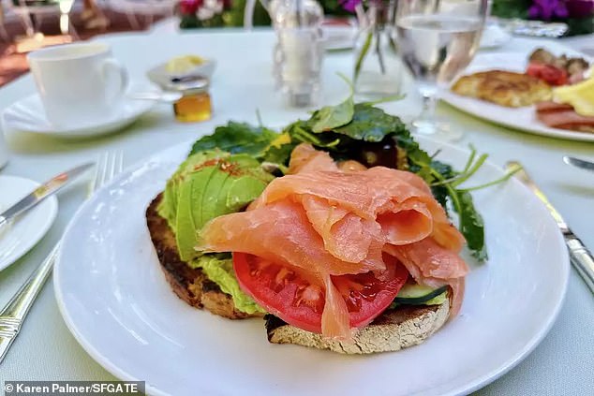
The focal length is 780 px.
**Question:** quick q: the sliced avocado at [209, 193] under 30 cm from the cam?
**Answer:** no

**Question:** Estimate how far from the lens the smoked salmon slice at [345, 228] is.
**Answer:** about 42.0 cm

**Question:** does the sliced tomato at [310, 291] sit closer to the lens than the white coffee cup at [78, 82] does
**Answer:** yes

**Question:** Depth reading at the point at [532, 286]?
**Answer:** about 44.7 cm

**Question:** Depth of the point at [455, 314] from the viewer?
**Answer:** about 43.8 cm

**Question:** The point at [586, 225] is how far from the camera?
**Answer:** about 52.3 cm

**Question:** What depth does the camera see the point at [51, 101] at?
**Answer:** about 69.3 cm

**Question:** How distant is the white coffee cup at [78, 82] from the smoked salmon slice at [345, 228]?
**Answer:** about 37.4 cm

